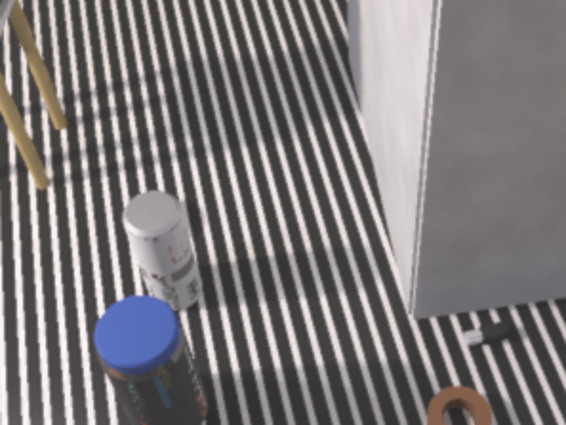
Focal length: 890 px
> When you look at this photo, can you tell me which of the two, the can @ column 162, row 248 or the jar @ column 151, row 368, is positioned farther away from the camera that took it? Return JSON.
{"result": "can"}
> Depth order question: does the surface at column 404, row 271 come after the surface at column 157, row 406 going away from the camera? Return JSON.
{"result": true}
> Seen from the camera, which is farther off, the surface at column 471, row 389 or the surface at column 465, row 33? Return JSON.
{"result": "surface at column 471, row 389"}
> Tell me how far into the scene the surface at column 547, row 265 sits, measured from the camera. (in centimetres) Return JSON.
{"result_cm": 82}
